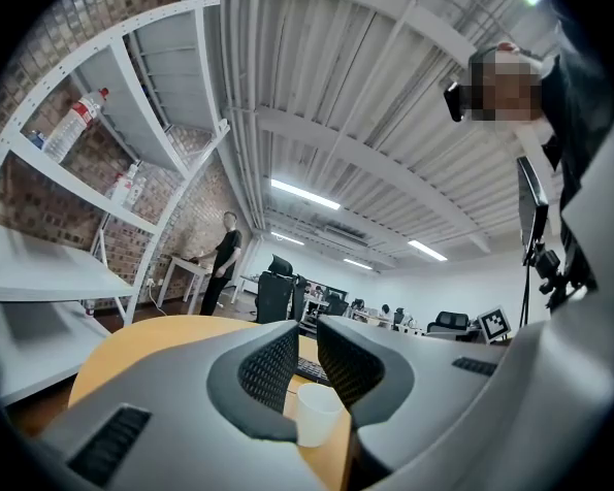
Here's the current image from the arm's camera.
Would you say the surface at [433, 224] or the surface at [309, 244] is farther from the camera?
The surface at [309, 244]
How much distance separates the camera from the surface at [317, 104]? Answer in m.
1.39 meters
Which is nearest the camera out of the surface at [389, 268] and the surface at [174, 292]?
The surface at [174, 292]
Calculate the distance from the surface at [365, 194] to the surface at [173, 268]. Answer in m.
3.20 meters
